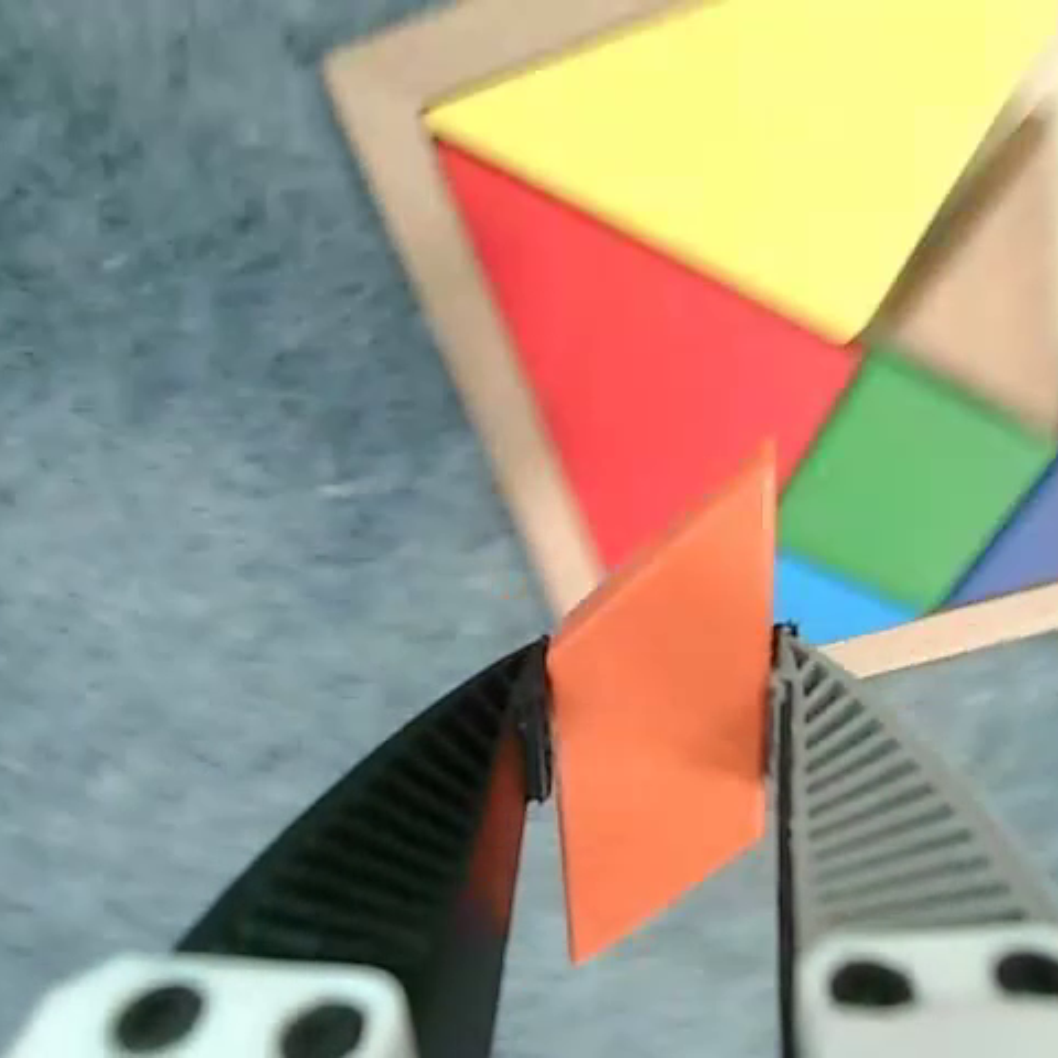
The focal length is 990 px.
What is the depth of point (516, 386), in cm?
15.6
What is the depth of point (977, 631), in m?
0.17
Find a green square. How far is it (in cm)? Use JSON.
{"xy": [913, 472], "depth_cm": 15.8}
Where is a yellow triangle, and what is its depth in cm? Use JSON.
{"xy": [776, 142], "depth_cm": 13.6}
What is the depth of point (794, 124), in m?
0.14
